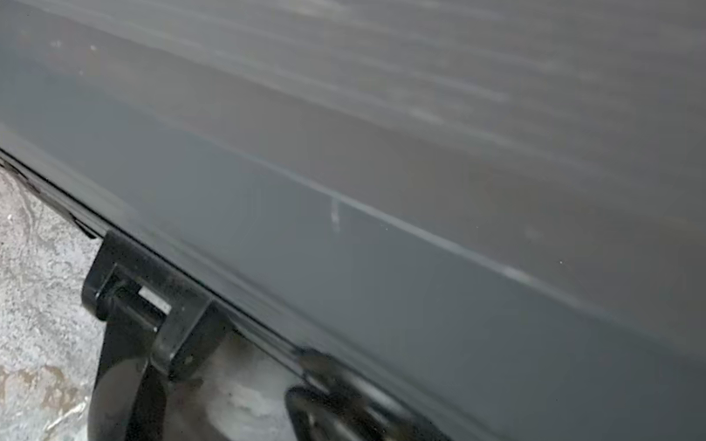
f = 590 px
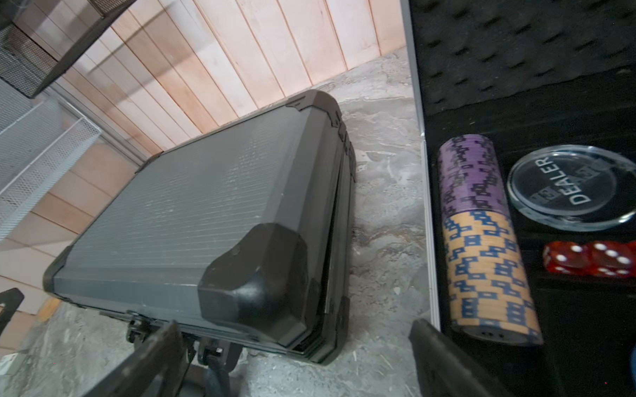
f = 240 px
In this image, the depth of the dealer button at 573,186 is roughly 6.8in.
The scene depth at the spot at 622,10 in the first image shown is 3.2in.
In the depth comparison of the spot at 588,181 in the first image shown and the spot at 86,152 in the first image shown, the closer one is the spot at 588,181 in the first image shown.
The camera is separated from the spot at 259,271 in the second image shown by 4.7in.
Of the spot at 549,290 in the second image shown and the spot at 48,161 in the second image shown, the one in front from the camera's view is the spot at 549,290 in the second image shown.
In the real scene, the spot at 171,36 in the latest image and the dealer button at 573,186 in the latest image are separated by 25.1in, point to point.
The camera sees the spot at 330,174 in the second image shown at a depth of 8.0in.
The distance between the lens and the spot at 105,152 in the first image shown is 3.9in.
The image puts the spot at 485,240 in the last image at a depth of 6.0in.
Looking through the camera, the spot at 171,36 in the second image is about 18.4in away.
